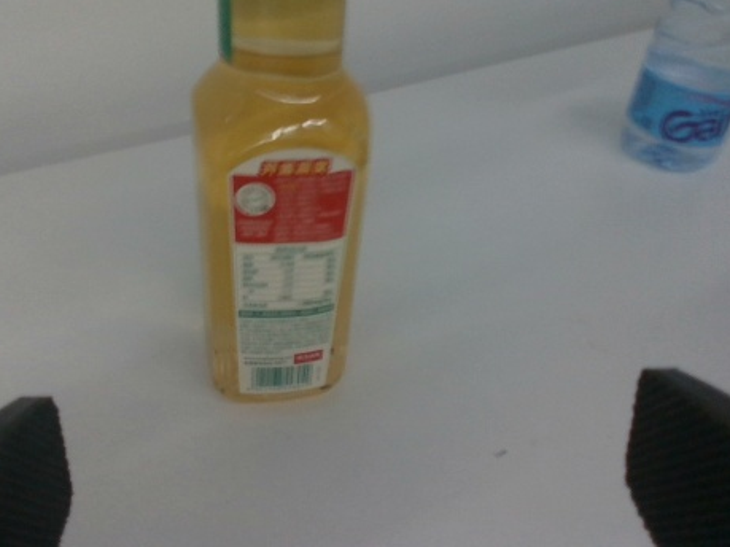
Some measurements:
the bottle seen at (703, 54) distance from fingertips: 0.421 m
